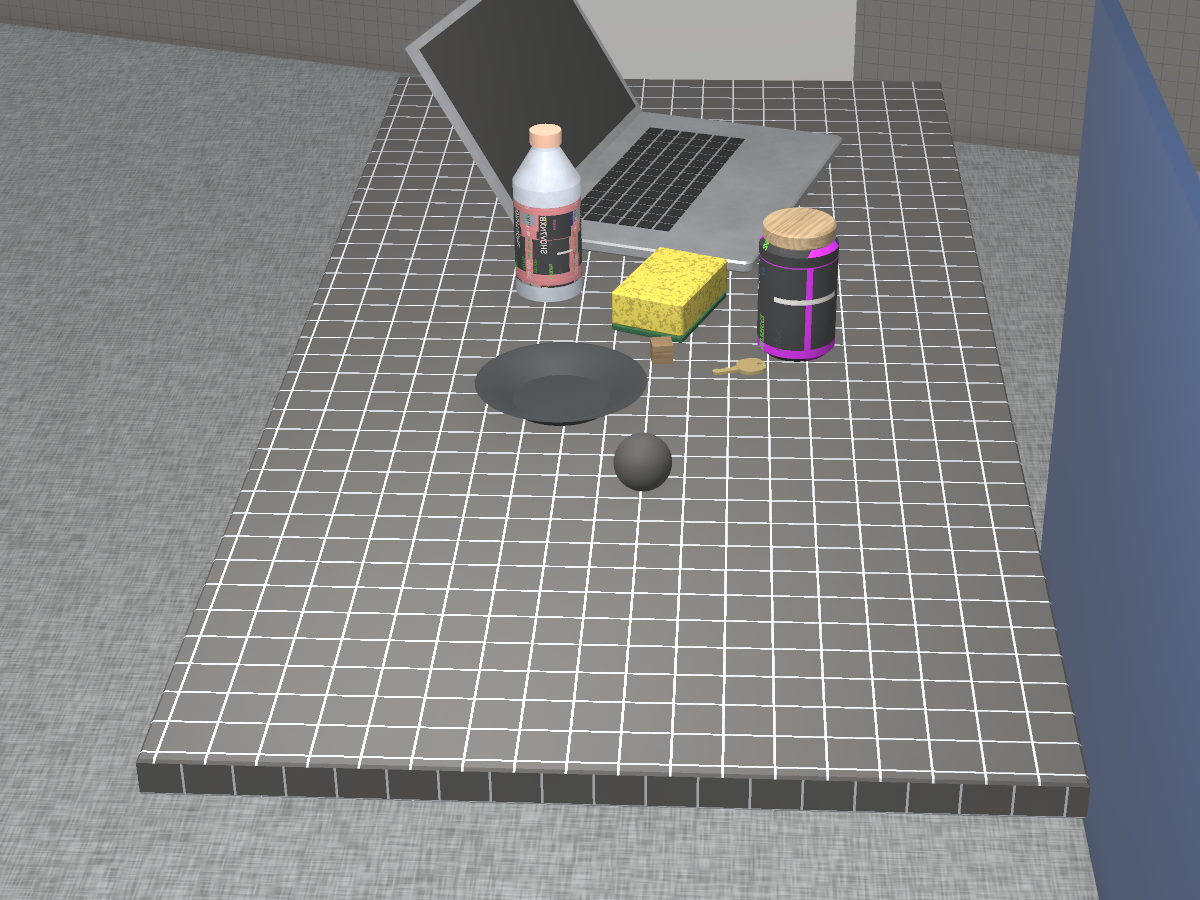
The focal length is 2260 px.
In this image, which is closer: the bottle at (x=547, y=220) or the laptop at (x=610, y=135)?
In this photo, of the bottle at (x=547, y=220) and the laptop at (x=610, y=135), the one closer to the camera is the bottle.
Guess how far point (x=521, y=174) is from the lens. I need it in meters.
The camera sees point (x=521, y=174) at a depth of 2.13 meters.
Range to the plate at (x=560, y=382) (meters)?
The distance between the camera and the plate at (x=560, y=382) comes out to 2.02 meters.
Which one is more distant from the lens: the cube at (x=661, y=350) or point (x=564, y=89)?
Between the cube at (x=661, y=350) and point (x=564, y=89), the one lying at greater depth is point (x=564, y=89).
